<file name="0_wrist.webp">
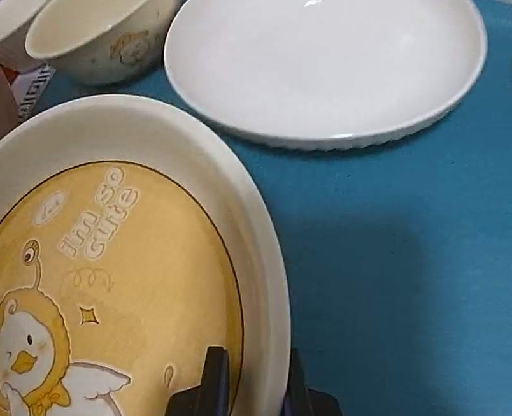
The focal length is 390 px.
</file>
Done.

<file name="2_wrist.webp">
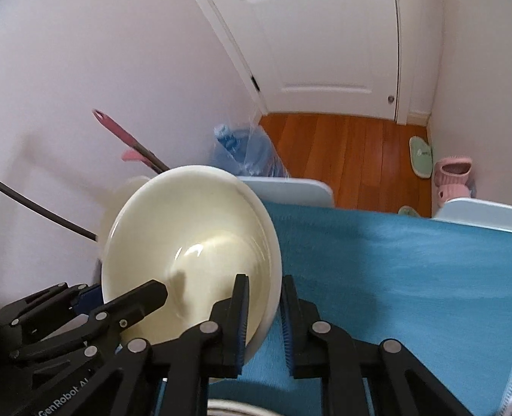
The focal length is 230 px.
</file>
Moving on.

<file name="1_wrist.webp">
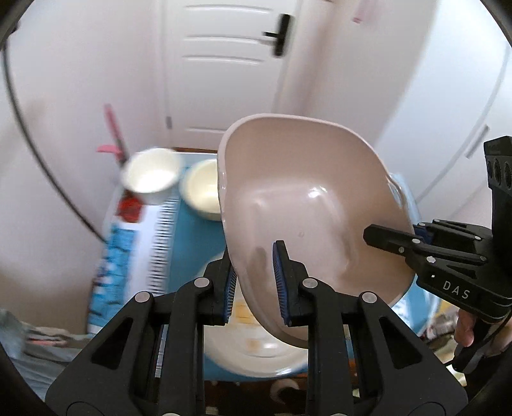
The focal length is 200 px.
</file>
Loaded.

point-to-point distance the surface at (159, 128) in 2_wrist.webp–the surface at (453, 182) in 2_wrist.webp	930 mm.
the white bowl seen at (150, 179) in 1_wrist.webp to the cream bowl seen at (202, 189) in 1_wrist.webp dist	116 mm.
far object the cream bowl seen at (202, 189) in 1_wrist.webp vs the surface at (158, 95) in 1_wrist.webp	The surface at (158, 95) in 1_wrist.webp.
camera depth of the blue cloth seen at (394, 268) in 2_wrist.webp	171 mm.
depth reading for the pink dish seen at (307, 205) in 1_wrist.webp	179 mm.
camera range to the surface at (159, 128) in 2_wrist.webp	777 mm.
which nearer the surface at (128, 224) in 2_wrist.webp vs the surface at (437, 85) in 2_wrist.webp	The surface at (128, 224) in 2_wrist.webp.
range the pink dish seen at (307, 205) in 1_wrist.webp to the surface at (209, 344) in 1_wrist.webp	224 mm.
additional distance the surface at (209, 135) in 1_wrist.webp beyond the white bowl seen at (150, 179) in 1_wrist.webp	1036 mm.
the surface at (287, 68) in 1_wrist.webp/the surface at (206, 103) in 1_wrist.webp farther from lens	The surface at (206, 103) in 1_wrist.webp.
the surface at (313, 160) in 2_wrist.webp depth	1106 mm.
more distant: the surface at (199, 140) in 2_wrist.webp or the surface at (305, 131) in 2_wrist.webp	The surface at (305, 131) in 2_wrist.webp.
